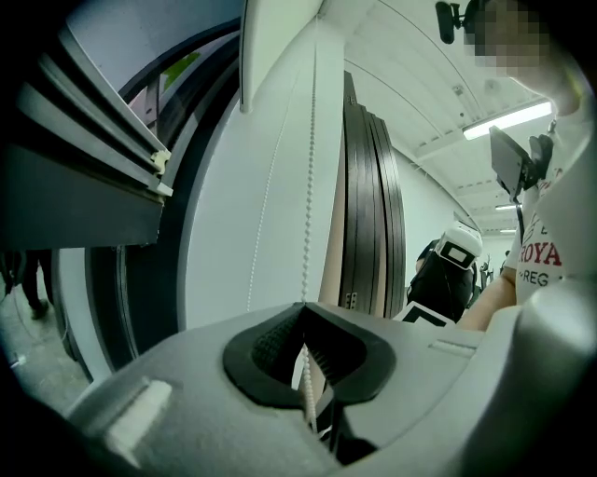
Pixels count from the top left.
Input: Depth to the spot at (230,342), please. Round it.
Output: 0.05 m
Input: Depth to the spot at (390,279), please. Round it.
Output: 0.51 m
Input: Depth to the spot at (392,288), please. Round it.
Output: 0.51 m
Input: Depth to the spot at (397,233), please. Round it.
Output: 0.55 m
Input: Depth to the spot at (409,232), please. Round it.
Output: 1.86 m
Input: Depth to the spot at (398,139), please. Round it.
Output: 1.60 m
